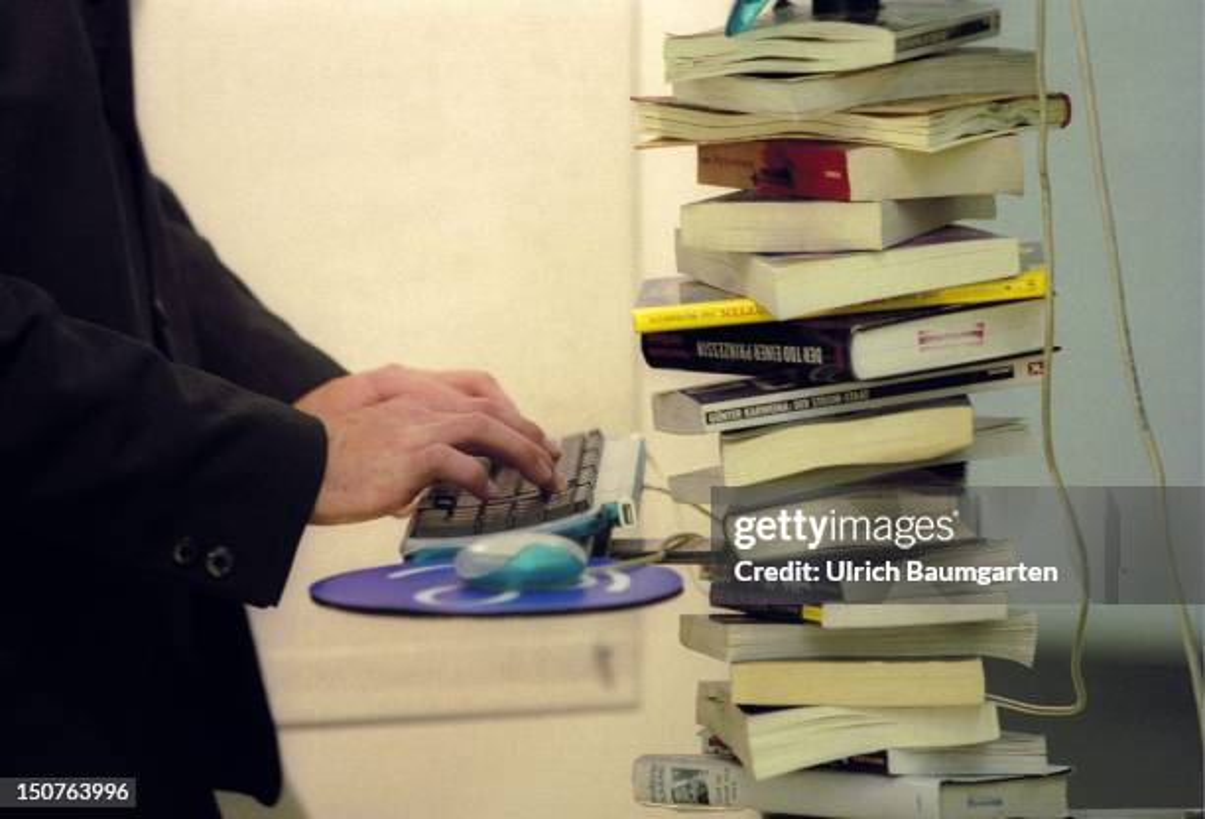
Tell me the distance between the camera and the blue mouse pad at (x=491, y=603). Report lengths in m. Round it. -> Around 1.4 m.
Is point (x=0, y=50) more distant from the camera than 3 m? (yes/no) -> No.
hey which is further back, point (x=934, y=656) or point (x=361, y=225) -> Point (x=361, y=225).
